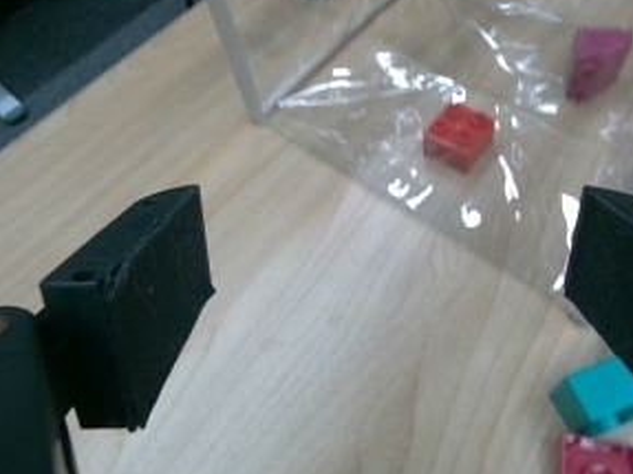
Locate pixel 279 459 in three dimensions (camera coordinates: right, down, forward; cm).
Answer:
(-1.7, 10.3, 22.5)

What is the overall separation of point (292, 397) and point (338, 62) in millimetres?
245

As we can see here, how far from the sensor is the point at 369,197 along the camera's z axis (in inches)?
11.46

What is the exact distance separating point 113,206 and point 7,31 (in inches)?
75.61

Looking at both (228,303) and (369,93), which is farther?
(369,93)

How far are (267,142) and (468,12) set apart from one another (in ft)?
0.625

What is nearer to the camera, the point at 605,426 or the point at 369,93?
the point at 605,426

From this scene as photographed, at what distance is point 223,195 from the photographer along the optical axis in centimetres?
31.7

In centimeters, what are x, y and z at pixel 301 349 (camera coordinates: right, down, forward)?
(-0.7, 5.8, 25.1)

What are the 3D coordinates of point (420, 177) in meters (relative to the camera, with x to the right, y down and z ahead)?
(0.064, -0.037, 0.290)

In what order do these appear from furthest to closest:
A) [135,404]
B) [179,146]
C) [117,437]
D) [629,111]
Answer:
[179,146]
[629,111]
[117,437]
[135,404]

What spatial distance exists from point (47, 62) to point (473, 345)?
6.035 ft

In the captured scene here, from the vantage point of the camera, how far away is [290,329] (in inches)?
10.14

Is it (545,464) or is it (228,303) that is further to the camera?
(228,303)

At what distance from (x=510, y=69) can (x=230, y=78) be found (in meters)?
0.209

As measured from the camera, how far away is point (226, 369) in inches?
10.01

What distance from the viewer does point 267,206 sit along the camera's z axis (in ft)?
0.998

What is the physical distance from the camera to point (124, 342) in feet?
0.238

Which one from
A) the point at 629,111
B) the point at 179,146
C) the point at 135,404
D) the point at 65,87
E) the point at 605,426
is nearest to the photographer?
the point at 135,404

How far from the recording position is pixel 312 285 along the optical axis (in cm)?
26.9

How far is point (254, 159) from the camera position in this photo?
1.074 feet

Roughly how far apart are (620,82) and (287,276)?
0.250 m

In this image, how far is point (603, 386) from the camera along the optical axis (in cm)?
18.0
